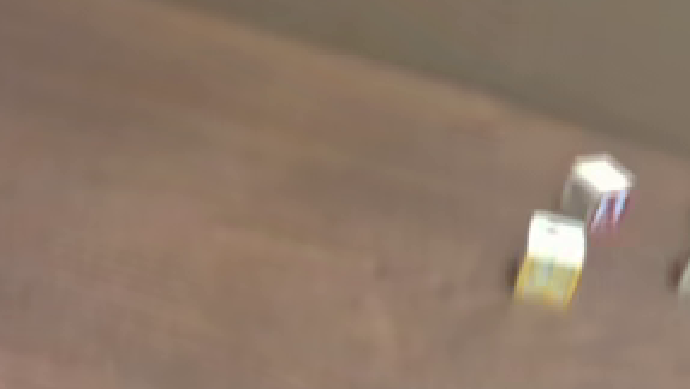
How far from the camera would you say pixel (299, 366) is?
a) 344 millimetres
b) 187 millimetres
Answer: a
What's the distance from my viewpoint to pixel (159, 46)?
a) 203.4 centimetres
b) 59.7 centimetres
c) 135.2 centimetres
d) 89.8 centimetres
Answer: b
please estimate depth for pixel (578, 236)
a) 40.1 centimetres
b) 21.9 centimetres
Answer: a
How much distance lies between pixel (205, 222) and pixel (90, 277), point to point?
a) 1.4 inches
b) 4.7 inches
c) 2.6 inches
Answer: c
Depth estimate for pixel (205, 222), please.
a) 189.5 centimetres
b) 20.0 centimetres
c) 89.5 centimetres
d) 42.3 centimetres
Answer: d
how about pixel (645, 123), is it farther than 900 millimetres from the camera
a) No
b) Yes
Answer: a
